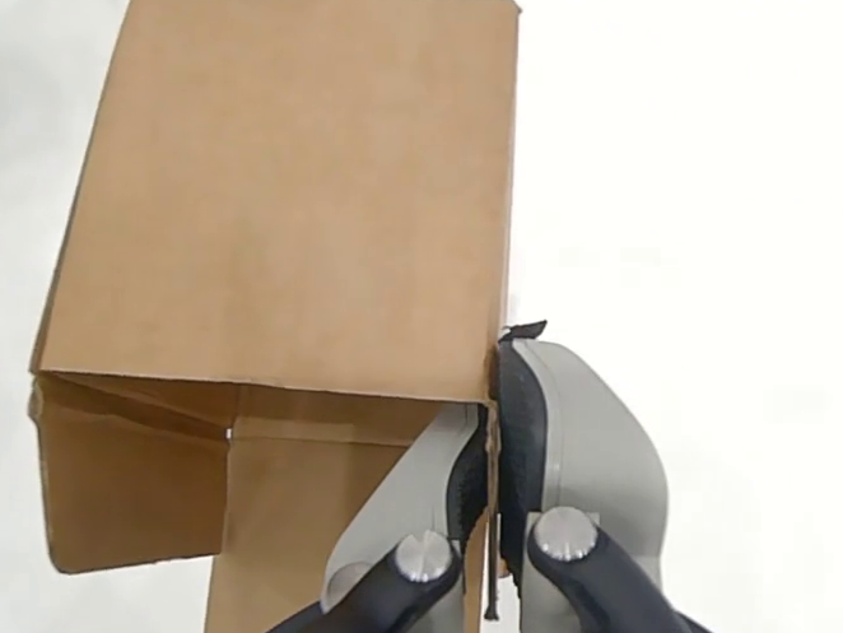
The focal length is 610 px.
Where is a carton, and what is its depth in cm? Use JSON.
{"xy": [287, 254], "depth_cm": 10.9}
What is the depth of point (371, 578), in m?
0.081
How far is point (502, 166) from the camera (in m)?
0.116
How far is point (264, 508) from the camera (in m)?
0.177
